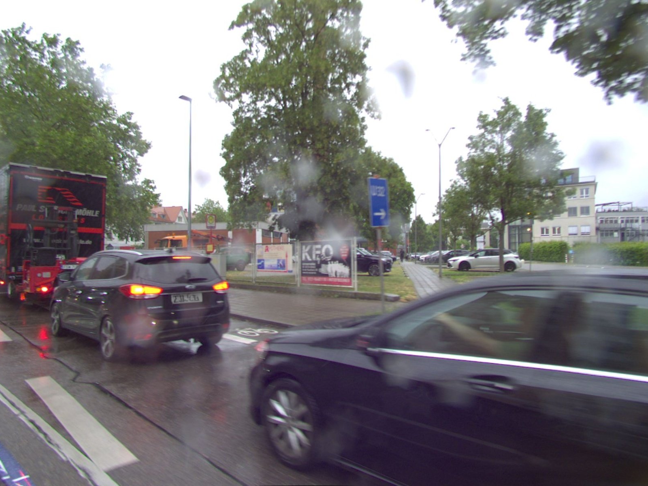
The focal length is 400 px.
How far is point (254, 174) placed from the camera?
16.5 m

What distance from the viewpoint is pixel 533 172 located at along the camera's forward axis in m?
20.1

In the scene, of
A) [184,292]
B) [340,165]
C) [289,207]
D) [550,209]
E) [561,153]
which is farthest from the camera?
[550,209]

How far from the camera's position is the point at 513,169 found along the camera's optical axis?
1953 cm

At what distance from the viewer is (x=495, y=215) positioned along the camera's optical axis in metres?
22.0

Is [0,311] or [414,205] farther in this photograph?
[414,205]

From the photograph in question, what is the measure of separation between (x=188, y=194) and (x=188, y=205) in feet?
1.69

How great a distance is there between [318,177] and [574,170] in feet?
44.8

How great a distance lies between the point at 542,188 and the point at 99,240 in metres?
20.1

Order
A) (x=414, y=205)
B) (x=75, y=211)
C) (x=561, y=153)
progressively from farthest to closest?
(x=414, y=205) → (x=561, y=153) → (x=75, y=211)

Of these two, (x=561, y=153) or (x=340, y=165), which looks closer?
(x=340, y=165)

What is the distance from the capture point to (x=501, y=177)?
64.5ft

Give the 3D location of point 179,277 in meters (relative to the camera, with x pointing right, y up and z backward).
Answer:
(-2.10, -0.48, -5.79)

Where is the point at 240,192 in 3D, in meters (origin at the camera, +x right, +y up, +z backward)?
(-3.34, 1.96, -15.92)

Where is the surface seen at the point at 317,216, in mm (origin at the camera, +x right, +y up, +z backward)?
(-314, 1147, -17861)

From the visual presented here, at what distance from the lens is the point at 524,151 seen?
20.5 metres

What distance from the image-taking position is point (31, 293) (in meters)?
10.4

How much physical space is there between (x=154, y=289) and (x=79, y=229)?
7.56 meters

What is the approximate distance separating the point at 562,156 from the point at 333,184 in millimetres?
12276

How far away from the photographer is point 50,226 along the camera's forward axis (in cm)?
1128

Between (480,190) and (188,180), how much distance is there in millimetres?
15289

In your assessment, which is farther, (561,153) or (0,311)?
(561,153)

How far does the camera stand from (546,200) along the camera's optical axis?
21413mm
